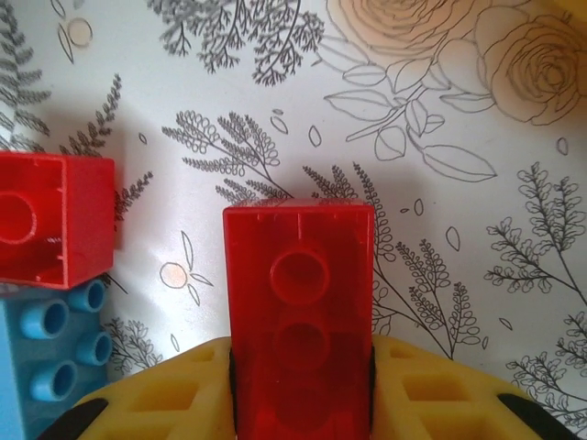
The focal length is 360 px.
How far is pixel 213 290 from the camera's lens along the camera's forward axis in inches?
4.20

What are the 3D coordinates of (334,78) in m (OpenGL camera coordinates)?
(0.010, 0.038, -0.096)

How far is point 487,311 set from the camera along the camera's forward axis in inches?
3.99

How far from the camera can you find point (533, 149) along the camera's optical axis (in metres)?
0.10

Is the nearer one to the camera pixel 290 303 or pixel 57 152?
pixel 290 303

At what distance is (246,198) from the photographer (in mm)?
102

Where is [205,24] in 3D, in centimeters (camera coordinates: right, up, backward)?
(-2.5, 5.3, -9.7)

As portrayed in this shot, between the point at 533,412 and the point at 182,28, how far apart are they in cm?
11.6

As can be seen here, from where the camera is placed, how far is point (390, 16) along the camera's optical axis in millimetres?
93

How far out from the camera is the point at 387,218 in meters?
0.10

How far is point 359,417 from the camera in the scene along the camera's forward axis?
0.269ft

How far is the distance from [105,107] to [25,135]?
2.6 cm

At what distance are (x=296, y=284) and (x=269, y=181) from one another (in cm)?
3.5

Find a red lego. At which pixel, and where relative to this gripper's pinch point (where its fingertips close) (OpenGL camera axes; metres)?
(300, 293), offset (0.000, 0.020, 0.016)

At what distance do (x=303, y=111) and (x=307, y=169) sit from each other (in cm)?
1.6

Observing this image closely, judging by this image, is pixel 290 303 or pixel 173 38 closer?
pixel 290 303

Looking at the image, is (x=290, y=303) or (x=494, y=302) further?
(x=494, y=302)

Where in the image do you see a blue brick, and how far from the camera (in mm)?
[55, 353], 91 mm

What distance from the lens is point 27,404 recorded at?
83 millimetres
